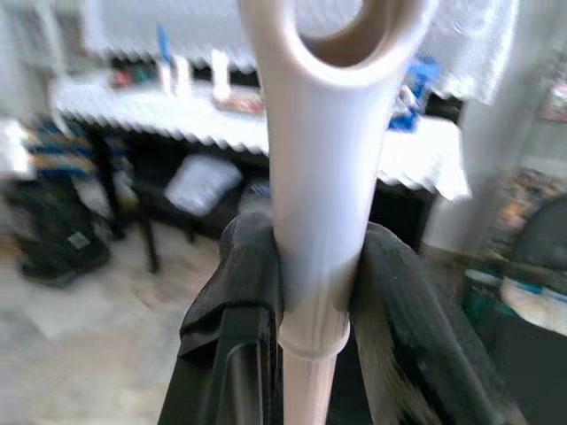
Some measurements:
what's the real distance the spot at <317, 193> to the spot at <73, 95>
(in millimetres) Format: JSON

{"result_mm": 1483}

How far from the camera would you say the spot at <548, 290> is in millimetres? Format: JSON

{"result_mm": 1192}

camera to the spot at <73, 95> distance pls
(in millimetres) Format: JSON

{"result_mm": 1277}

